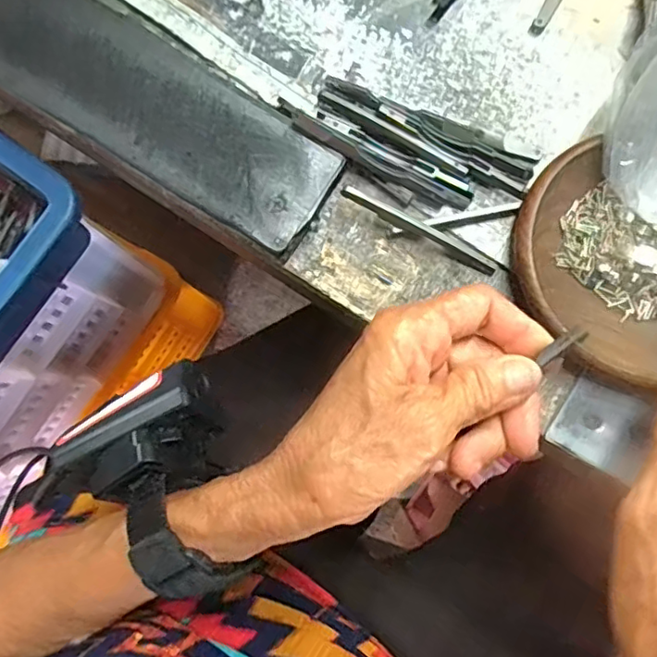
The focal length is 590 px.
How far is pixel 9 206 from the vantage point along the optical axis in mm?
361

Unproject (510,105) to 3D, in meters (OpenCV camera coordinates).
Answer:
(0.089, -0.109, 0.288)

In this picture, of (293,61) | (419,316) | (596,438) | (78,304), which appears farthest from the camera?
(78,304)

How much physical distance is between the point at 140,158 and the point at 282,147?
2.60 inches

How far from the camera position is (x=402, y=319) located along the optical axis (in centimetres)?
21.8

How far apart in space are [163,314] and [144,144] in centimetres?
40.8

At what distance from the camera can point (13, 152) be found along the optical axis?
33.5 centimetres

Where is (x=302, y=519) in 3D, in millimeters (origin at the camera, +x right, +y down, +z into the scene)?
(-9, 68, 214)

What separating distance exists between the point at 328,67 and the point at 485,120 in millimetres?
82

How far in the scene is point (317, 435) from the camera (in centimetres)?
21.1

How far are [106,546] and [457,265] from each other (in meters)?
0.193

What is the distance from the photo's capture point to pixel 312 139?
0.271 metres

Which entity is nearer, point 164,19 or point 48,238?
point 164,19

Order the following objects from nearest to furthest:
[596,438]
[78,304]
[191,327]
[596,438], [78,304], [191,327]

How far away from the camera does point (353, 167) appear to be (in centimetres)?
28.2

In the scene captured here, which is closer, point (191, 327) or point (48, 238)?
point (48, 238)

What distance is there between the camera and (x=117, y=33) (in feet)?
0.913

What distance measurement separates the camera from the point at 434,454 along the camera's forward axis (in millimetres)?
210

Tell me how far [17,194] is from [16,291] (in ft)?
0.263

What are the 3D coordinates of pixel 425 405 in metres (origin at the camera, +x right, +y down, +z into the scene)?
(0.034, 0.027, 0.209)

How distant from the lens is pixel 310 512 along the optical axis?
212 mm

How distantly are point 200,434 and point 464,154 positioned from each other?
0.569 feet

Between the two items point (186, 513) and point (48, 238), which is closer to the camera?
point (186, 513)
